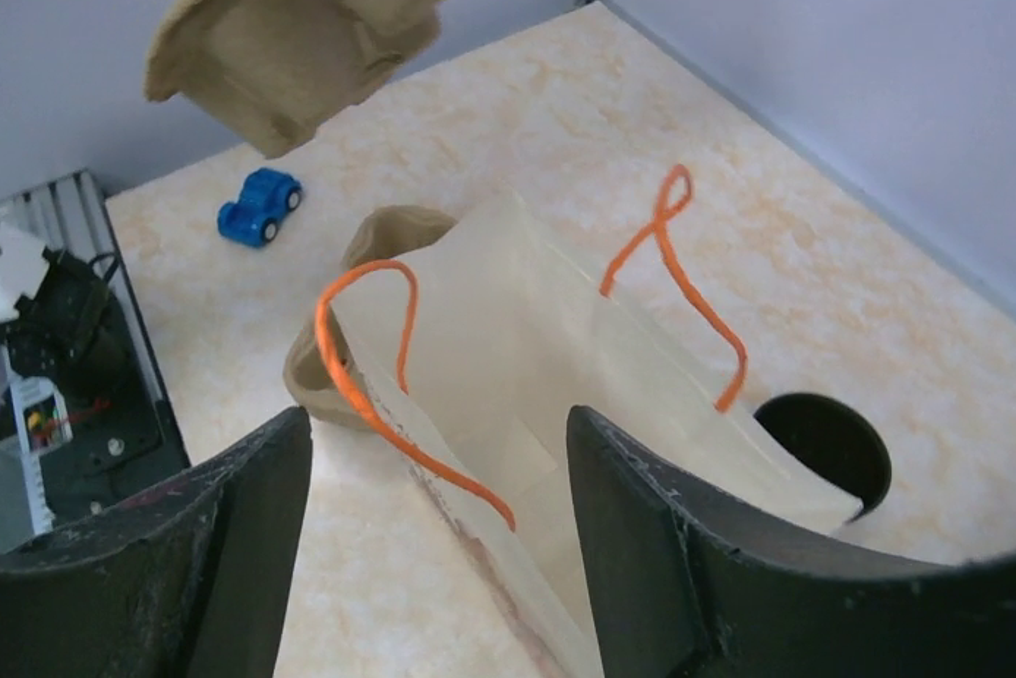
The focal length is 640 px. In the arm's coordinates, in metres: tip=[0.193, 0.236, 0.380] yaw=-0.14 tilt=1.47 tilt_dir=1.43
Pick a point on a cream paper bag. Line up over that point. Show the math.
Cream paper bag: pixel (530, 344)
Where the gripper would land: (474, 654)
Error right in the picture ~ 0.044 m
Error up in the picture ~ 0.157 m
Picture right, in the arm's axes = (cos(yaw), sin(yaw)) = (cos(-0.14), sin(-0.14)) = (0.990, -0.140)
Picture up, in the arm's axes = (-sin(yaw), cos(yaw)) = (0.140, 0.990)
Move = error right * picture right + error up * picture up = 0.044 * (0.990, -0.140) + 0.157 * (0.140, 0.990) = (0.066, 0.149) m
New position = tip + move = (0.193, 0.236) + (0.066, 0.149) = (0.259, 0.385) m
Length of the move = sqrt(0.066**2 + 0.149**2) = 0.163 m
Lined up before the move (within 0.02 m)? 0.163 >= 0.02, so no
